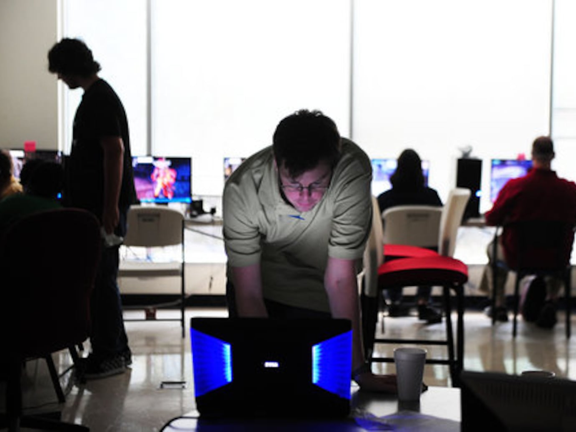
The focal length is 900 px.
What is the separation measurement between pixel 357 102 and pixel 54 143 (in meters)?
2.53

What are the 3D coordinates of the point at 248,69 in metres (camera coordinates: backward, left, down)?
(-7.58, 0.34, -1.24)

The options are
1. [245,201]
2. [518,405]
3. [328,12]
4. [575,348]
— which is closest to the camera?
[518,405]

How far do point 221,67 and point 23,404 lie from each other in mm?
4080

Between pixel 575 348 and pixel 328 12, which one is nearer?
pixel 575 348

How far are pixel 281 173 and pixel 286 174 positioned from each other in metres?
0.03

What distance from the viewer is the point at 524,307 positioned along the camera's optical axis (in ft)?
21.8

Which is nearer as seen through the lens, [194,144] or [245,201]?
[245,201]

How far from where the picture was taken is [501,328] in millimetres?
6413

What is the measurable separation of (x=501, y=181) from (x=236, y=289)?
17.2 feet

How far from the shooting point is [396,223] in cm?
626

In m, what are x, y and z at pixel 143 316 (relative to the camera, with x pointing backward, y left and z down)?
(-6.78, 1.09, 0.76)

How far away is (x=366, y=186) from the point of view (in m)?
2.47

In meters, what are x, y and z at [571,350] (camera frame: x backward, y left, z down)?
(-5.57, -1.77, 0.84)

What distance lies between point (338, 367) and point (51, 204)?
2759 millimetres

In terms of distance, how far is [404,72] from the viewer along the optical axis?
7.64 meters

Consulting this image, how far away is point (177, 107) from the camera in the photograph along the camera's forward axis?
7.62 metres

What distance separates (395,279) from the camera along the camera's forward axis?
3818 millimetres

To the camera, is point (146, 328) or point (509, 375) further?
point (146, 328)

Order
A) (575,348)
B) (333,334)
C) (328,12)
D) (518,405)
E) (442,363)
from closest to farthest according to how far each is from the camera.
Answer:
(518,405) < (333,334) < (442,363) < (575,348) < (328,12)

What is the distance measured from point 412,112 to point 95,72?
3.77m

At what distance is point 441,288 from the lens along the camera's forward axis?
25.1 feet

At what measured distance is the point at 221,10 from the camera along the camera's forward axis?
7547 millimetres
